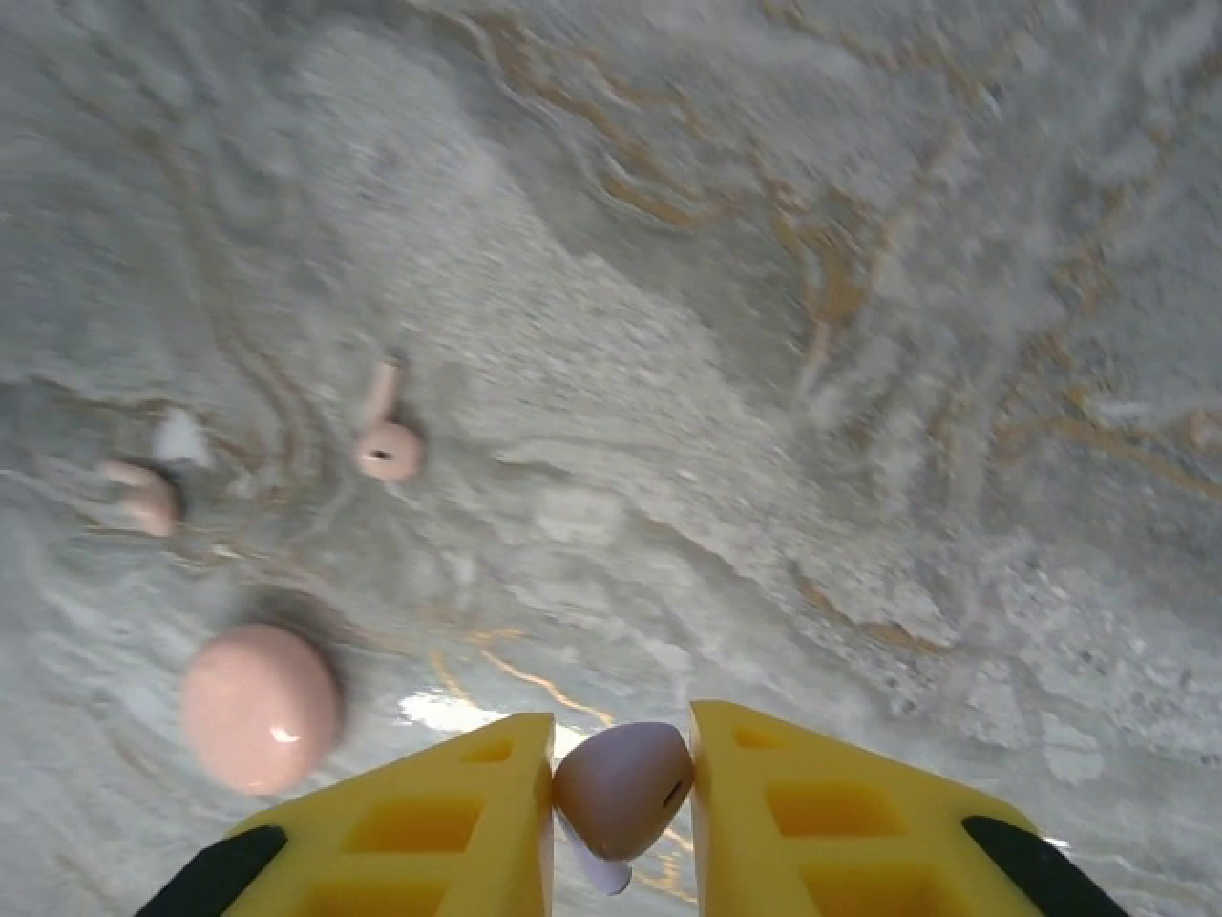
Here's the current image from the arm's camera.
Do you know how wide the pink case is? The pink case measures 4.7 cm across.
Depth-wise, the pink case or the marble table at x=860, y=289: which comes first? In this photo, of the pink case and the marble table, the one closer to the camera is the marble table.
